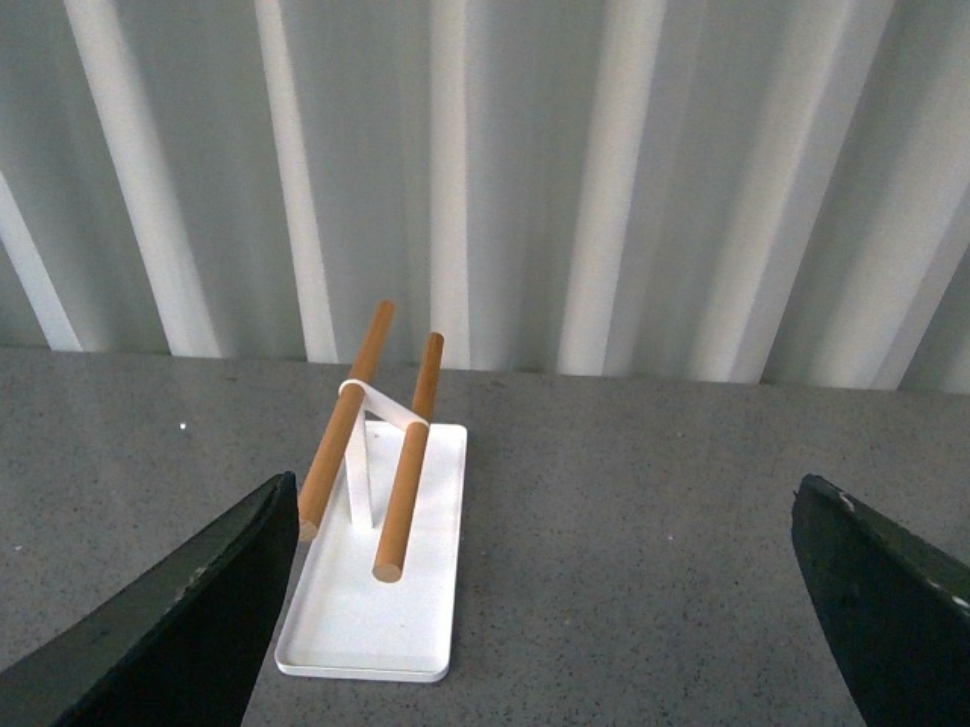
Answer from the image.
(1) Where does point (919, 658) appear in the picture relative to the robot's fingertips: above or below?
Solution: below
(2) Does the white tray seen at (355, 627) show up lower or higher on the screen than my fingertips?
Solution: lower
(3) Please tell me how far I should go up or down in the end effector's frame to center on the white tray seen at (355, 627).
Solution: down: 27.5 centimetres
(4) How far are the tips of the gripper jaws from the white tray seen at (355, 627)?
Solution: about 34.3 centimetres
